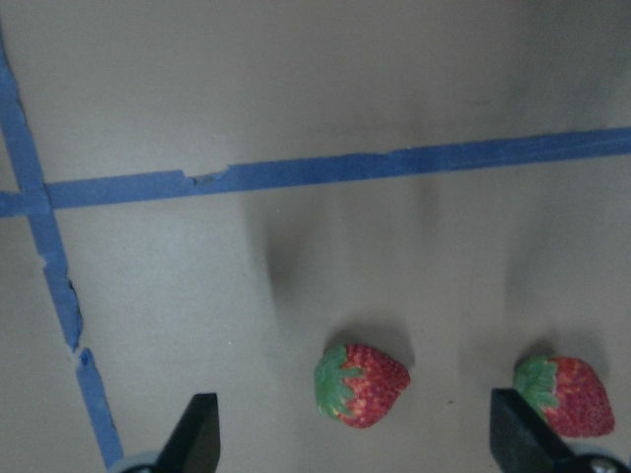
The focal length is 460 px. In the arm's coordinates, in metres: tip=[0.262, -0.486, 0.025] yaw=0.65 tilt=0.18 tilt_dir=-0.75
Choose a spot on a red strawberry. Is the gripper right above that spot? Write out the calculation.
Red strawberry: at (360, 381)
Going straight down, the gripper lands at: (349, 392)
Error right in the picture ~ 0.004 m
Error up in the picture ~ 0.003 m
Picture right, in the arm's axes = (cos(yaw), sin(yaw)) = (cos(0.65), sin(0.65)) = (0.796, 0.605)
Picture up, in the arm's axes = (-sin(yaw), cos(yaw)) = (-0.605, 0.796)
Move = error right * picture right + error up * picture up = 0.004 * (0.796, 0.605) + 0.003 * (-0.605, 0.796) = (0.001, 0.005) m
Target = tip + move = (0.262, -0.486) + (0.001, 0.005) = (0.263, -0.481) m
Distance to move = sqrt(0.001**2 + 0.005**2) = 0.005 m
Lined up (within 0.02 m)? 0.005 < 0.02, so yes
